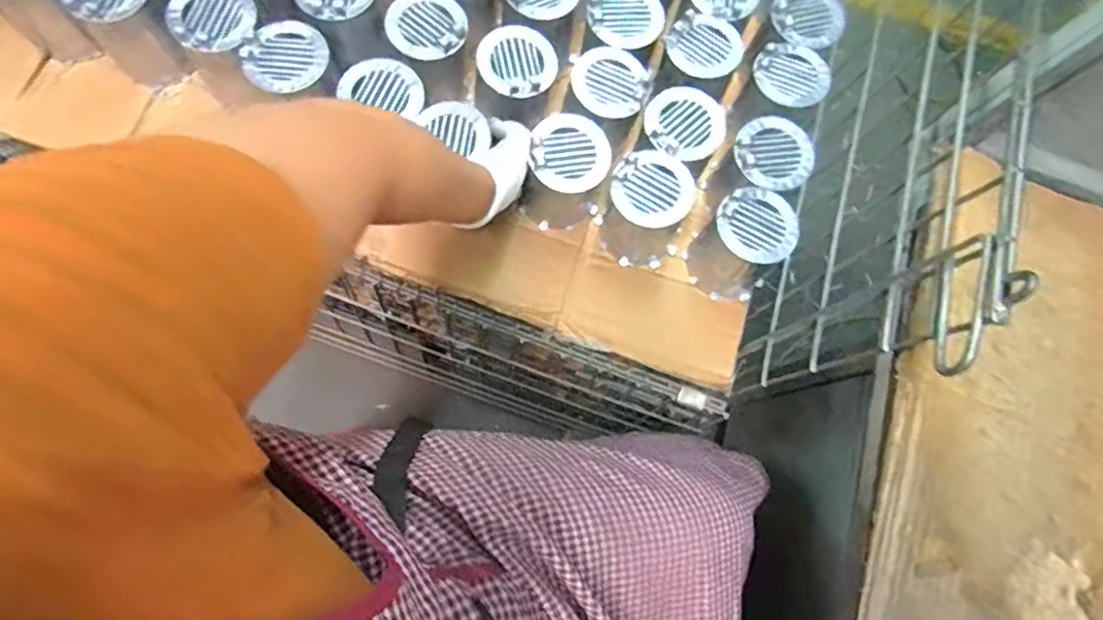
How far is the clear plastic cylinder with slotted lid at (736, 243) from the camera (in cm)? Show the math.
Edge pixels: (697, 286), (784, 199)
Actual span: about 14.0 cm
Apparent span = sqrt((784 - 697)^2 + (286 - 199)^2) = 123 px
Focal length: about 600 px
Depth = focal length * actual span / apparent span = 600 * 14.0 / 123 = 68.3 cm
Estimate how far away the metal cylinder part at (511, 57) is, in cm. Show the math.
Edge pixels: (475, 61), (558, 61)
Actual span: about 9.2 cm
Apparent span = 558 - 475 = 83 px
Depth = focal length * actual span / apparent span = 600 * 9.2 / 83 = 66.5 cm
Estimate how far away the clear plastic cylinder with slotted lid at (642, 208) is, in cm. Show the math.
Edge pixels: (678, 160), (619, 263)
Actual span: about 13.7 cm
Apparent span = sqrt((678 - 619)^2 + (263 - 160)^2) = 119 px
Depth = focal length * actual span / apparent span = 600 * 13.7 / 119 = 69.1 cm
